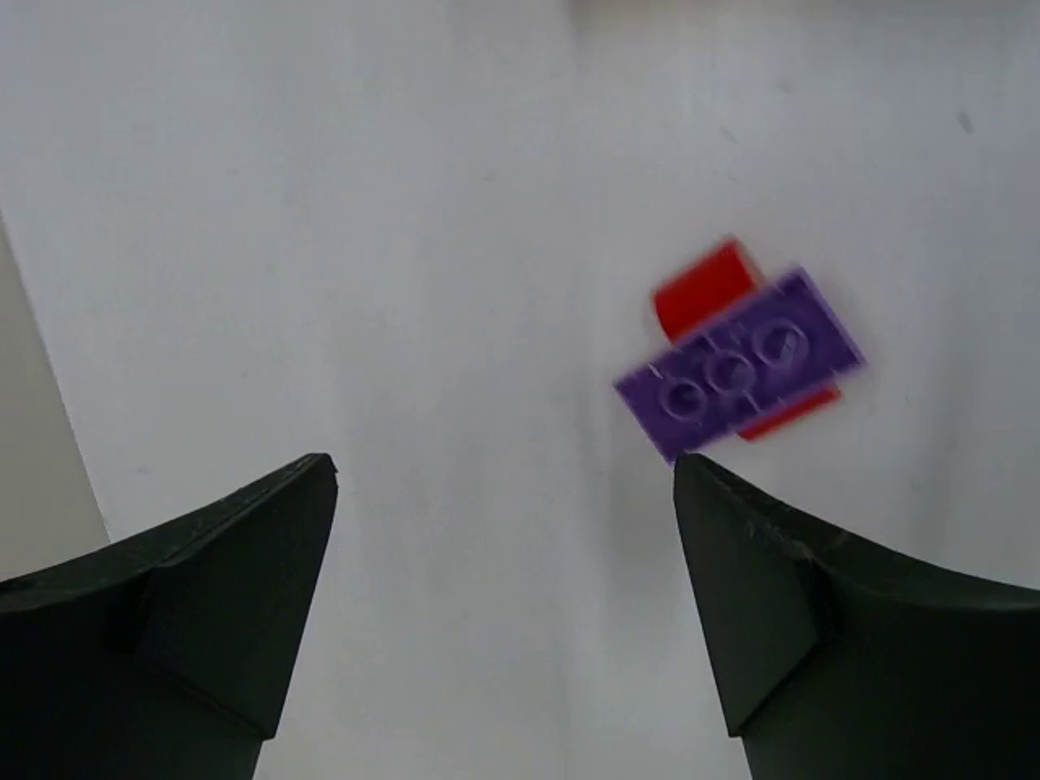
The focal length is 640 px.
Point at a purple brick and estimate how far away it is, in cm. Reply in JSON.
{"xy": [777, 345], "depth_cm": 17.1}
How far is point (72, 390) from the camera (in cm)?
39.9
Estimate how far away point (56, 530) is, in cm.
41.6
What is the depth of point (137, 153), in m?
0.304
